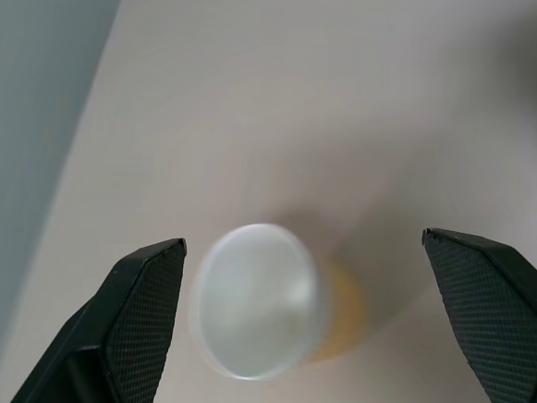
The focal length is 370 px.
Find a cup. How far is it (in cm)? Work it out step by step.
Pixel: (272, 312)
Edge pixels: (248, 226), (295, 367)
Apparent size = √((295 - 248)² + (367 - 226)²) = 149 px
Real size ≈ 7.2 cm
Distance = focal length · real size / apparent size = 370 · 7.2 / 149 = 17.9 cm
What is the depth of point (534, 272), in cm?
7.1
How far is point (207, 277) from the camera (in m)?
0.20
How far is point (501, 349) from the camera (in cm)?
7.0
